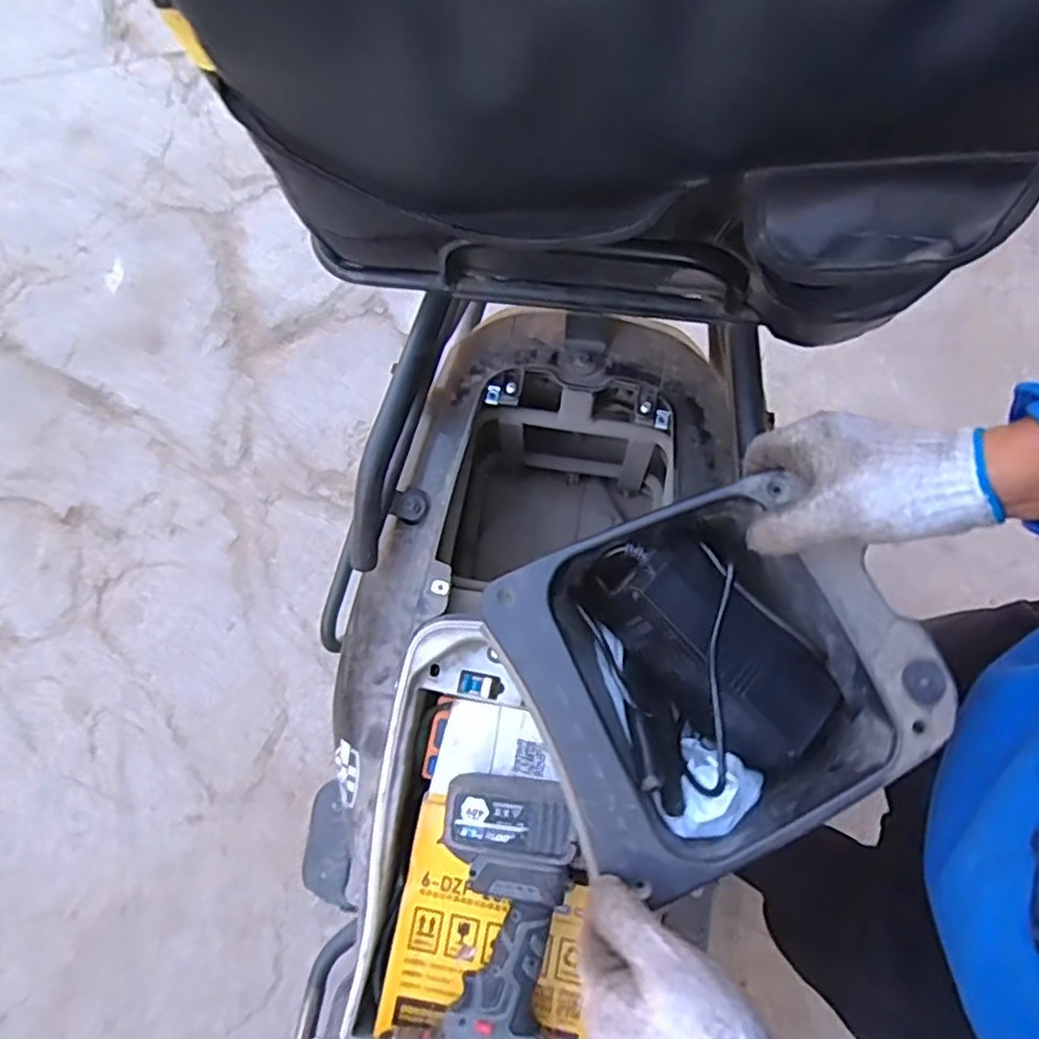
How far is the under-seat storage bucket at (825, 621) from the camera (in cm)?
47.5
